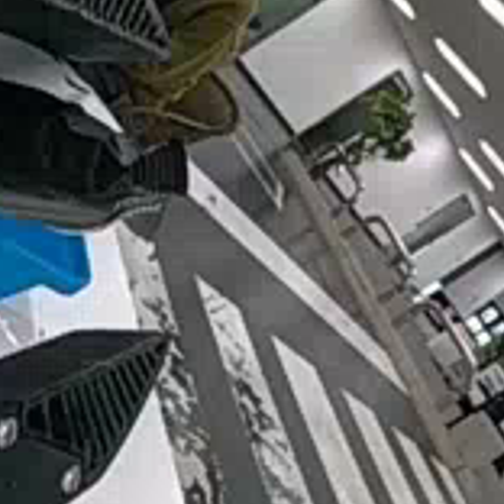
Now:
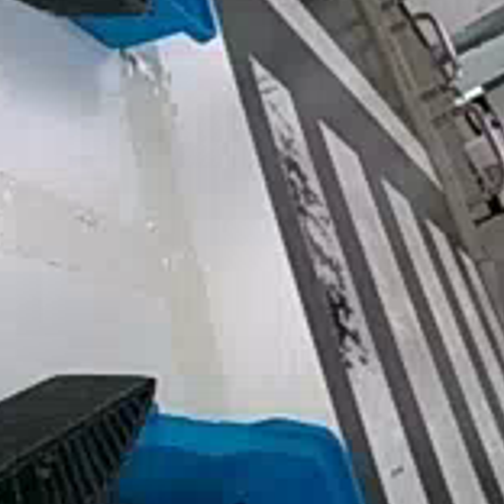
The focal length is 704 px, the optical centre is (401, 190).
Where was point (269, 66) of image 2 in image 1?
[216, 284]
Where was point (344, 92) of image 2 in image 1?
[298, 302]
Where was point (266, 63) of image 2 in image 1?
[213, 282]
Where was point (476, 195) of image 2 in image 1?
[445, 395]
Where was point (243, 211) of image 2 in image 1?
[135, 496]
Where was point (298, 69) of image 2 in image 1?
[247, 288]
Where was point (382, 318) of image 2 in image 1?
out of view
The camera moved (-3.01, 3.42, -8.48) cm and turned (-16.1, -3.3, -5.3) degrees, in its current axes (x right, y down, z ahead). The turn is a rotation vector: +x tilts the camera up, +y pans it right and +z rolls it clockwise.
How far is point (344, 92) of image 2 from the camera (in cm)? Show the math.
Match in image 1: (298, 302)
Lens distortion: small
Without the rotation = (298, 302) rotated by (16.1, 3.3, 5.3) degrees = (339, 95)
Shift in x = 339 − 344 = -5 px, too small to triangulate
Estimated depth ≈ 514.7 cm
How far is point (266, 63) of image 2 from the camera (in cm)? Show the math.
Match in image 1: (213, 282)
Lens distortion: small
Without the rotation = (213, 282) rotated by (16.1, 3.3, 5.3) degrees = (257, 67)
Shift in x = 257 − 266 = -9 px, too small to triangulate
Estimated depth ≈ 372.8 cm
